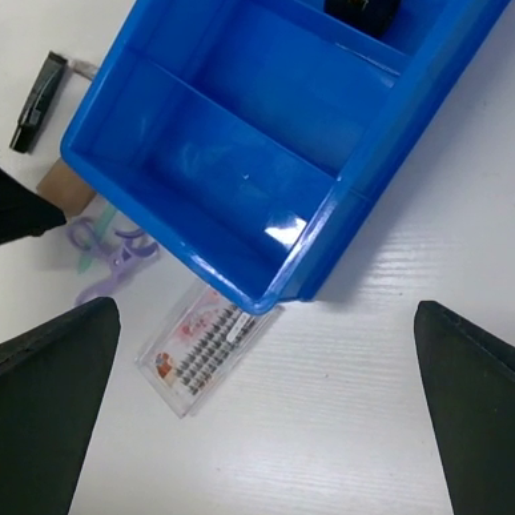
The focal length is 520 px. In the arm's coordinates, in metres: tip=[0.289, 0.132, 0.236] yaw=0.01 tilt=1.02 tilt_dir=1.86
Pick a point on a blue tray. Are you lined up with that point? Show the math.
Blue tray: at (224, 181)
Spot straight below the gripper: (412, 301)
Offset right in the image: about -0.141 m
Offset up in the image: about 0.089 m
Image right, in the arm's axes = (cos(yaw), sin(yaw)) = (cos(0.01), sin(0.01)) = (1.000, 0.010)
Image up, in the arm's axes = (-sin(yaw), cos(yaw)) = (-0.010, 1.000)
Move = offset right * image right + offset up * image up = -0.141 * (1.000, 0.010) + 0.089 * (-0.010, 1.000) = (-0.142, 0.088) m
Goal = tip + move = (0.289, 0.132) + (-0.142, 0.088) = (0.147, 0.220) m
Distance to move = sqrt((-0.142)^2 + 0.088^2) = 0.167 m
Lined up (within 0.02 m)? 0.167 >= 0.02, so no
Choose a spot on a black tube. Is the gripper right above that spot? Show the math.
Black tube: at (31, 120)
Spot straight below the gripper: (412, 301)
Offset right in the image: about -0.336 m
Offset up in the image: about 0.159 m
Image right, in the arm's axes = (cos(yaw), sin(yaw)) = (cos(0.01), sin(0.01)) = (1.000, 0.010)
Image up, in the arm's axes = (-sin(yaw), cos(yaw)) = (-0.010, 1.000)
Move = offset right * image right + offset up * image up = -0.336 * (1.000, 0.010) + 0.159 * (-0.010, 1.000) = (-0.338, 0.156) m
Goal = tip + move = (0.289, 0.132) + (-0.338, 0.156) = (-0.049, 0.288) m
Distance to move = sqrt((-0.338)^2 + 0.156^2) = 0.372 m
Lined up (within 0.02 m)? 0.372 >= 0.02, so no
